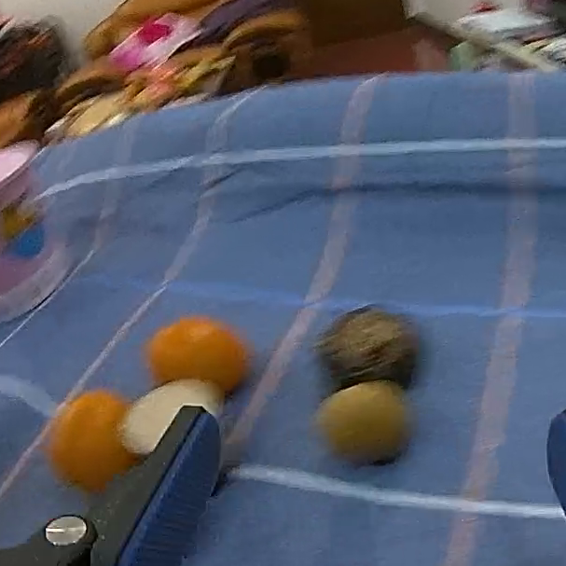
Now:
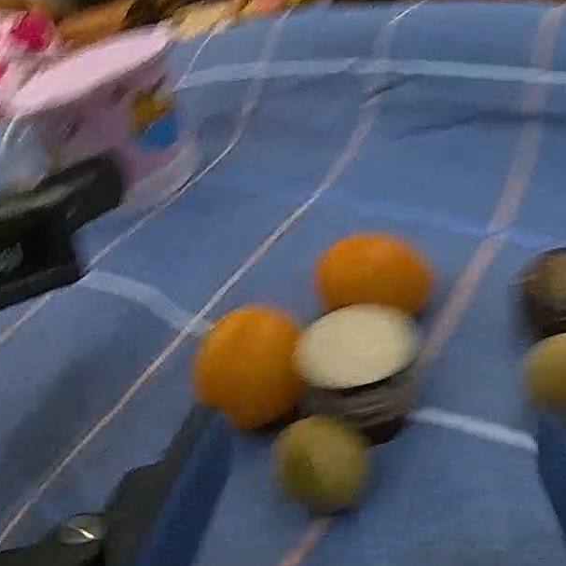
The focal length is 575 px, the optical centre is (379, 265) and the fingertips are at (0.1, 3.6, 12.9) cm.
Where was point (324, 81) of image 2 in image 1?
[170, 177]
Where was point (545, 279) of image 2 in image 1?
[339, 339]
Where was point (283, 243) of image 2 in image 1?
[134, 332]
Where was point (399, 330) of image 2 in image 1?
[203, 399]
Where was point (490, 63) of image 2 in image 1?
[307, 144]
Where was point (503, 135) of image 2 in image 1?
[322, 209]
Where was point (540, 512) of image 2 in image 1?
[338, 546]
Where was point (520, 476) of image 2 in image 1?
[322, 516]
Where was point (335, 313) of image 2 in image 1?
[158, 389]
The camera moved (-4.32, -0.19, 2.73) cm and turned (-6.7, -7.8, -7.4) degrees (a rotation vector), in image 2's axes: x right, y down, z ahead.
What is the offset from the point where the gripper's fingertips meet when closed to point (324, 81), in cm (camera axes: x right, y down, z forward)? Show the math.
Match in image 1: (170, 177)
Lens distortion: too large to triangulate
Depth ≈ 32.3 cm
Right of the camera ≈ -3.2 cm
Down from the camera ≈ -10.7 cm
Offset = (right, down, depth) - fingertips = (-3.2, -10.7, 32.3) - (0.1, 3.6, 12.9) = (-3.3, -14.3, 19.4) cm
Would the fingertips close on that exact spot? no
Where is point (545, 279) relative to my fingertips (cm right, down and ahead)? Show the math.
Match in image 1: (339, 339)
Lens distortion: small
With the camera's turn undone = (339, 339) rotated by (6.7, 7.8, 7.4) degrees = (412, 271)
Parallax in x = 412 - 545 = -133 px
Pixels from centre = 412 - 379 = 33 px
Depth = (focal length · move right - pixels from centre · move ahead) / parallax = (575 · (-4.32) - 33 · 2.73) / (-133) = (-2484 - 90.09) / (-133) = -2574.09 / (-133) = 19.4 cm
Right of the camera = (x - centre x) · depth / focal length = (545 - 379) · 19.4 / 575 = 5.6 cm
Down from the camera = (y - centre y) · depth / focal length = (279 - 265) · 19.4 / 575 = 0.5 cm
Offset = (right, down, depth) - fingertips = (5.6, 0.5, 19.4) - (0.1, 3.6, 12.9) = (5.5, -3.1, 6.5) cm
Would the fingertips close on that exact spot? no
